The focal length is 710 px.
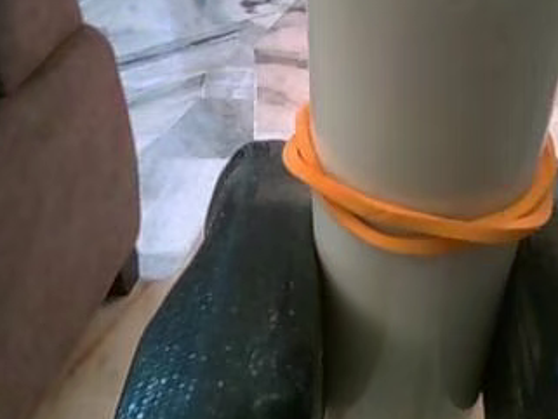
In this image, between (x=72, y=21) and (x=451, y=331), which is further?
(x=72, y=21)

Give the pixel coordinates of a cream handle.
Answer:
(433, 59)

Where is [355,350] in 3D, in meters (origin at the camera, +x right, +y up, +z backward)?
(0.008, -0.014, -0.075)

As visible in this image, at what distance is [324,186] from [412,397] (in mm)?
30

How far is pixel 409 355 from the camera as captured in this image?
7.4 centimetres

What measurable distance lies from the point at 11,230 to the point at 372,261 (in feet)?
2.831

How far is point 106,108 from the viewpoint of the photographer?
1.040 meters

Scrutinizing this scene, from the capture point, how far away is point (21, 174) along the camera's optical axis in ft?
2.860

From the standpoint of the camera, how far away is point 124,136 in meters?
1.101

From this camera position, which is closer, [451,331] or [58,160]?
[451,331]

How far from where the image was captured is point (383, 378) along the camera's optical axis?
77 millimetres

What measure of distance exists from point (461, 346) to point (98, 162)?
99.9cm

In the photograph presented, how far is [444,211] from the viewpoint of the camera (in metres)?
0.060

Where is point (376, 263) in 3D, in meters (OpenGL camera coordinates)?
(0.009, -0.005, -0.065)

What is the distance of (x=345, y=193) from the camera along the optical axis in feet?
0.202

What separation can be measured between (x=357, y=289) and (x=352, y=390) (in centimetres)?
1.7

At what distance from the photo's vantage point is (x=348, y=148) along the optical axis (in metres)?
0.060
